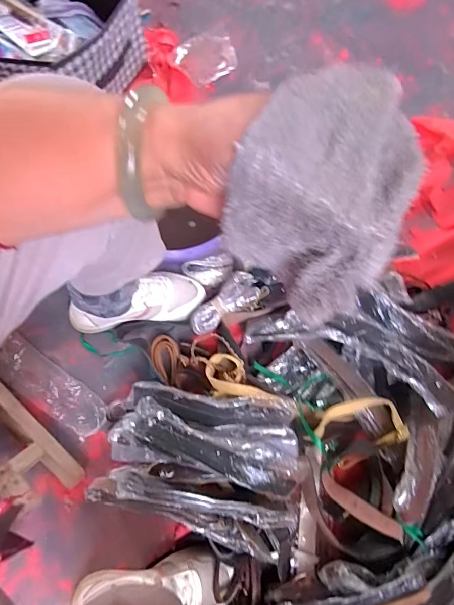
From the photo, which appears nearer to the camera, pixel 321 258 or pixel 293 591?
pixel 321 258

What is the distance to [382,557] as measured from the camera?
1.872 ft

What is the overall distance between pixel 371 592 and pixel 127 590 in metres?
0.317

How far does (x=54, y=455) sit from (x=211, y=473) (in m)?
0.254

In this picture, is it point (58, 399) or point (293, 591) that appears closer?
point (293, 591)

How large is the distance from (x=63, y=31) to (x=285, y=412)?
91.7 cm

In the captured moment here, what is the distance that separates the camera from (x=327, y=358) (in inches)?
25.60

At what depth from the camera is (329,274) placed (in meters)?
0.215

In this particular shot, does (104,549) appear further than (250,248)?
Yes

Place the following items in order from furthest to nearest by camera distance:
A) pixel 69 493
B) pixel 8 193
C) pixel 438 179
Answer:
pixel 438 179, pixel 69 493, pixel 8 193

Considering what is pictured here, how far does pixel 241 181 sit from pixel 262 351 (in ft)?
1.841

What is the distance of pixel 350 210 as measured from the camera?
0.559 feet

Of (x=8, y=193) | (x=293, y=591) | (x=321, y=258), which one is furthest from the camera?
(x=293, y=591)

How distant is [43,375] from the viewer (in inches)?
27.17

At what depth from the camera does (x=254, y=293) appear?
0.714 metres

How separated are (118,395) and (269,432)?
270mm

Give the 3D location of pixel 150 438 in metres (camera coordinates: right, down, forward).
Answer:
(-0.113, 0.202, 0.586)

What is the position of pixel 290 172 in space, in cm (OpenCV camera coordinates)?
(2.7, -5.5, 16.8)

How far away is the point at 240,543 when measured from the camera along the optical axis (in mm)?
555

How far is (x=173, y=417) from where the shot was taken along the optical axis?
0.579 metres

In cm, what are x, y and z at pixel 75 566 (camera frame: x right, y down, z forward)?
(-23.8, 41.3, 61.8)

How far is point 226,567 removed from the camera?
1.921 ft

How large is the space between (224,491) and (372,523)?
22.4 centimetres
